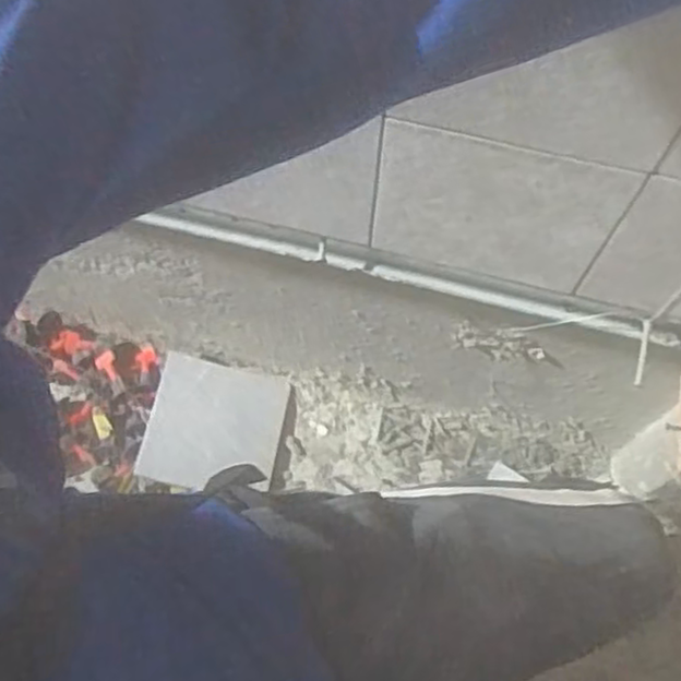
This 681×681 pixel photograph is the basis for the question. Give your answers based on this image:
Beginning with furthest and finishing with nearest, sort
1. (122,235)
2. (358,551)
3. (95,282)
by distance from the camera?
(95,282) → (122,235) → (358,551)

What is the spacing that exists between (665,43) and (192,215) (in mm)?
374

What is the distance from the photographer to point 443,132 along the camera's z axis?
0.426m

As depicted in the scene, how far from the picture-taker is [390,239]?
536mm

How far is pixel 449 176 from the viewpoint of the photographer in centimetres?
45.6

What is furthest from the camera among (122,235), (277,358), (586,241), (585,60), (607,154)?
(277,358)

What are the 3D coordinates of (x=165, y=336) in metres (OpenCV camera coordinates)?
(-0.197, -0.004, 0.884)

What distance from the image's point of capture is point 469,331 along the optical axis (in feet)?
2.227

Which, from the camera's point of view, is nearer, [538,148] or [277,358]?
[538,148]

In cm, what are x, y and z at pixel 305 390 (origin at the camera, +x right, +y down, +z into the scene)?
(-4.1, 5.7, 89.7)

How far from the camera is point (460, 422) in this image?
885 millimetres

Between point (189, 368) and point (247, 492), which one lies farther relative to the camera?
point (189, 368)

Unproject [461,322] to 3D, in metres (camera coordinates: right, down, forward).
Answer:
(0.103, -0.015, 0.669)

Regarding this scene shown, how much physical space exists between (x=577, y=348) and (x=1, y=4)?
1.818 feet

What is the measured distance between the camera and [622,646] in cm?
81.1

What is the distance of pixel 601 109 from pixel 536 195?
76 mm

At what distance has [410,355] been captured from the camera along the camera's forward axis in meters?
0.761

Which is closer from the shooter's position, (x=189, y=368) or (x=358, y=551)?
(x=358, y=551)

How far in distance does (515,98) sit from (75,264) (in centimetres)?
49.3

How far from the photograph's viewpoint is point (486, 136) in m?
0.422

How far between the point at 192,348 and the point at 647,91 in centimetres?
61.3

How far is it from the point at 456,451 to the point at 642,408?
22.3cm

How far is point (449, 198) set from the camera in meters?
0.476
